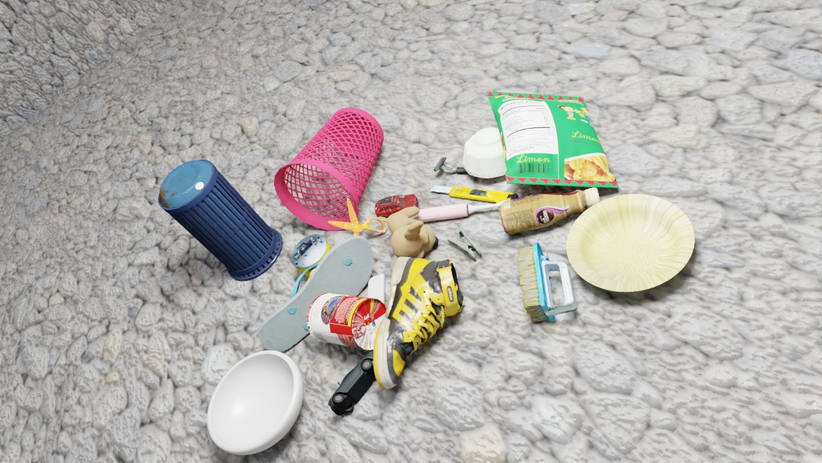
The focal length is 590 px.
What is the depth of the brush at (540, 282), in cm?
93.4
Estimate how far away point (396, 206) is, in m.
1.17
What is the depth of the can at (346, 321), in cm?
100.7
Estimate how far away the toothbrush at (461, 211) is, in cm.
112.1
